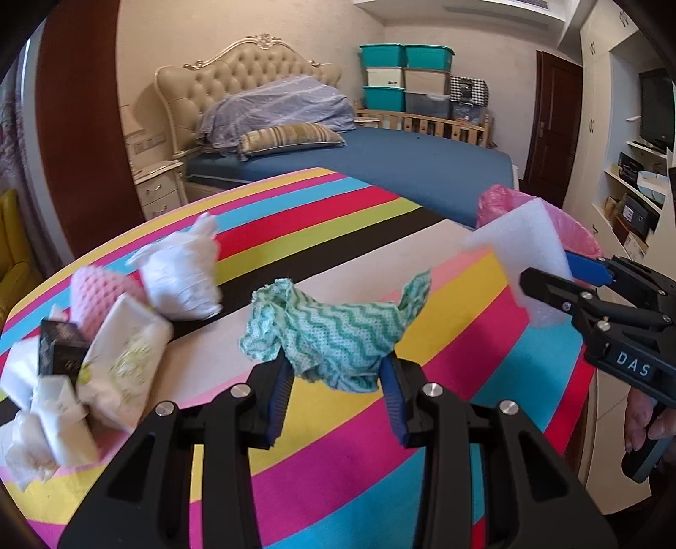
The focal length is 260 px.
Where in the image do you see the white foam block, and how far from the camera (in inches)? -> (x=524, y=241), 5.0 inches
distance the white bag at (x=182, y=275) and the spot at (x=163, y=248)
I need it in inches. -> Around 1.2 inches, point to point.
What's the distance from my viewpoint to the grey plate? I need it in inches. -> I can't find the grey plate in this picture.
From the camera, how far is the spot at (x=532, y=150)? I need it in inches. -> Around 97.3 inches.
Point to the bed. -> (x=402, y=165)
Depth check: is the pink-lined bin in front of the spot at (x=436, y=111) from the camera's point of view? Return a boolean. -> True
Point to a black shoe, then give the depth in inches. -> I can't find the black shoe in this picture.
